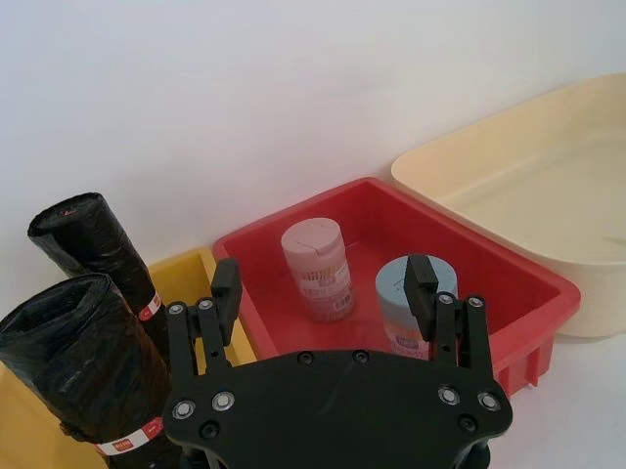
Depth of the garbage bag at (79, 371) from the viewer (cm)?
15.9 cm
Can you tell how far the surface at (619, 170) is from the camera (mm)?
450 mm
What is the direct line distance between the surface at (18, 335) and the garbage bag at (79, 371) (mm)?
27 mm
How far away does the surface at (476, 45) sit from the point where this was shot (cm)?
43.3 cm
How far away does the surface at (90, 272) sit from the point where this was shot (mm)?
255 mm
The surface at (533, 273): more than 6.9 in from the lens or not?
yes
